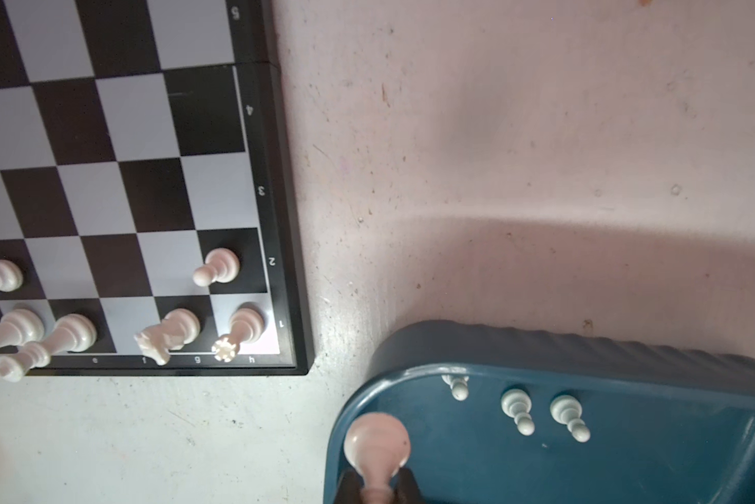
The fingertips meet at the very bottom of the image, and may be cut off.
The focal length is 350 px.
Question: Report the distance the board at (74, 159) lies ahead of the fingertips along the gripper's heading. A rough figure will do.
Answer: about 11cm

Question: need to line up on the board at (74, 159), how much each way
A rough figure will do.
Answer: left by 14cm, up by 7cm

